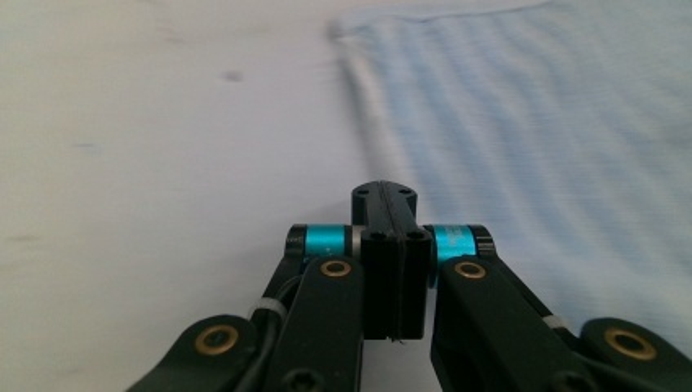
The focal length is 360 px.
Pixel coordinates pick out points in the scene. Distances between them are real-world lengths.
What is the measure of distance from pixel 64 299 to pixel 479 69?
17.8cm

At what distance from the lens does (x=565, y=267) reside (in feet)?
0.379

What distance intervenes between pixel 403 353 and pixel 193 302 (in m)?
0.060

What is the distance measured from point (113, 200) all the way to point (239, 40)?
9.0cm

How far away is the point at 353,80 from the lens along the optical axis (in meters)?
0.153

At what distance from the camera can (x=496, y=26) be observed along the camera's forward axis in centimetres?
18.3

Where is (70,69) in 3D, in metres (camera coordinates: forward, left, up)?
(0.143, 0.112, 0.052)

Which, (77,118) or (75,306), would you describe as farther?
(77,118)

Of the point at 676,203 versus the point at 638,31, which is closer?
the point at 676,203

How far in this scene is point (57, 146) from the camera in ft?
0.406

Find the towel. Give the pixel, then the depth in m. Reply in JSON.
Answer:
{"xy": [531, 123], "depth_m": 0.148}

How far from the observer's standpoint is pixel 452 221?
119 millimetres

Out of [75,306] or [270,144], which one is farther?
[270,144]

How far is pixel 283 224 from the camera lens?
4.54 inches

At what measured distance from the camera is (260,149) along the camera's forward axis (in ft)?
0.426

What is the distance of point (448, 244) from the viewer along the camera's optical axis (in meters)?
0.078

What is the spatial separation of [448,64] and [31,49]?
17.9cm

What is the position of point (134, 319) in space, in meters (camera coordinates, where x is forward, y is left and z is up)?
(0.097, 0.058, -0.034)
